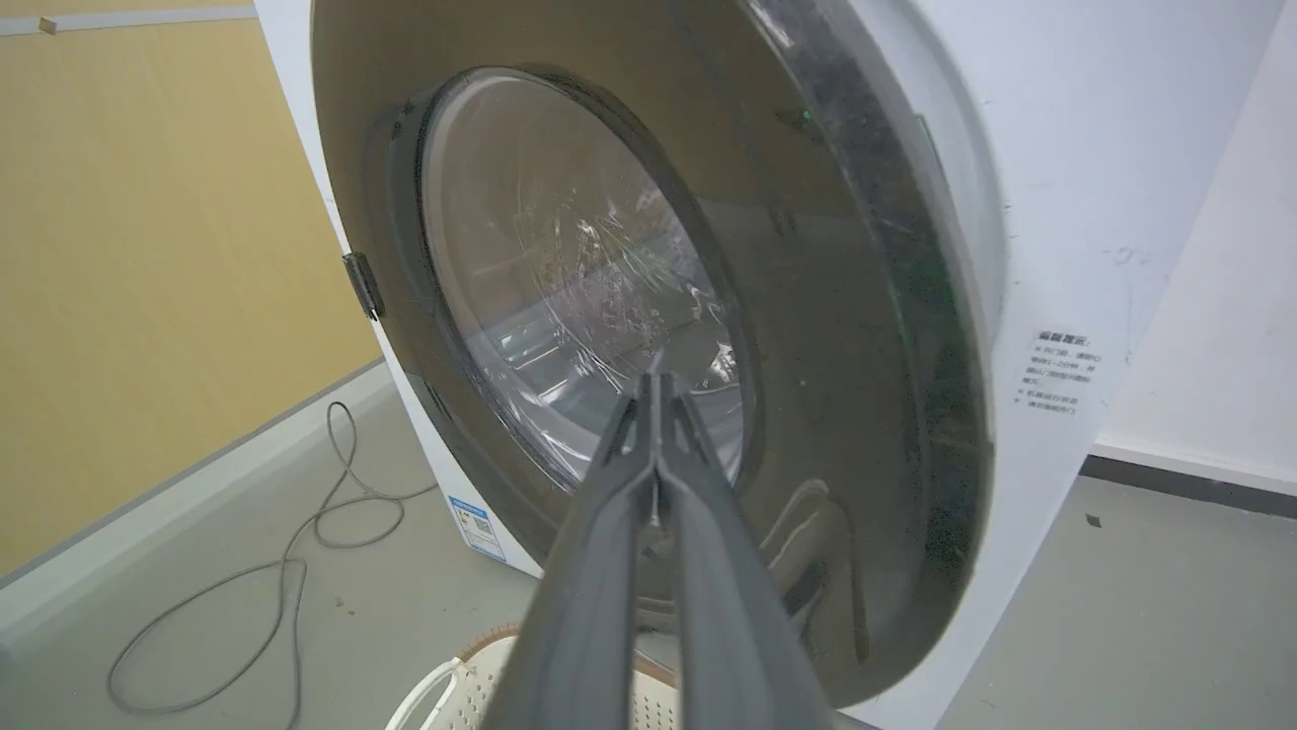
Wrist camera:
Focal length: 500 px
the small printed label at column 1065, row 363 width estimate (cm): 3.2
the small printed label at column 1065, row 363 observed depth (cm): 24.8
